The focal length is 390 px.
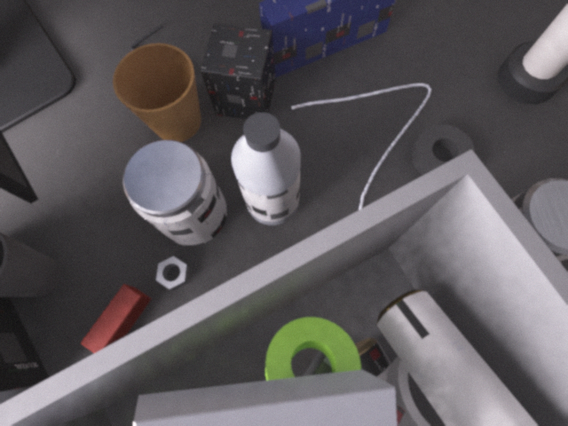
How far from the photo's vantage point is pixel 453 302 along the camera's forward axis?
358 millimetres

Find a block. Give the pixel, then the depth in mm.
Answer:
[116, 319], 407 mm

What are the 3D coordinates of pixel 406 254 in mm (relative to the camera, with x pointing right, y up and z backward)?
(129, -44, -411)

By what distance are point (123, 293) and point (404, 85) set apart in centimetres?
43.3

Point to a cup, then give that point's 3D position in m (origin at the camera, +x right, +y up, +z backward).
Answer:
(158,88), at (-0.160, 0.159, -0.493)

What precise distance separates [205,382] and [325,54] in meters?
0.441

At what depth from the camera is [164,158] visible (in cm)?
36.4

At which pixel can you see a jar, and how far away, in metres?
(175,192), 0.354 metres

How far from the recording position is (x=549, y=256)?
0.229 metres

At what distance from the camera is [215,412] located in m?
0.195

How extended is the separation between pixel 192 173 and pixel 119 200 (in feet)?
0.571

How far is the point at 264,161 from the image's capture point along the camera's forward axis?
0.334 metres

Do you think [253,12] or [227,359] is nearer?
[227,359]

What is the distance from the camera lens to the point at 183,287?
0.448 metres

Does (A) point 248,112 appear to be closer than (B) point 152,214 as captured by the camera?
No

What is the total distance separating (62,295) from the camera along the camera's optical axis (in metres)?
0.449

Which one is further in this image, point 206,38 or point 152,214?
point 206,38

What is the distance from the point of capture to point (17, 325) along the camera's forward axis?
429 millimetres

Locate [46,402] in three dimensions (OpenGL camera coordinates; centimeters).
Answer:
(-13.0, -10.4, -21.2)

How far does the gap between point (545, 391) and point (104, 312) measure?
1.325 feet
